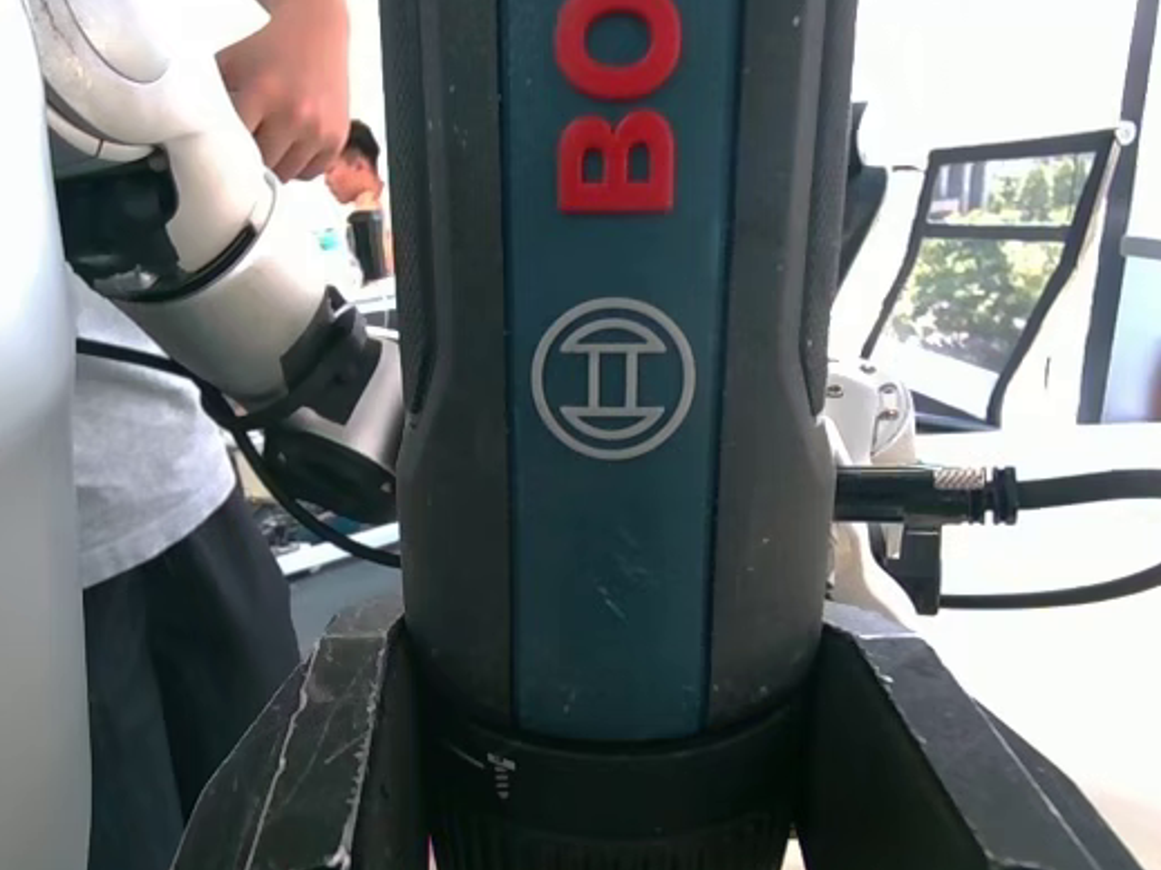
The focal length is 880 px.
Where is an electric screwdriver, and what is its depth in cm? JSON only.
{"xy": [625, 153], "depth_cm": 6.0}
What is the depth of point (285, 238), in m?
0.279
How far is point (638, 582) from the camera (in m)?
0.067
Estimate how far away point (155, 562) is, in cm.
62.1
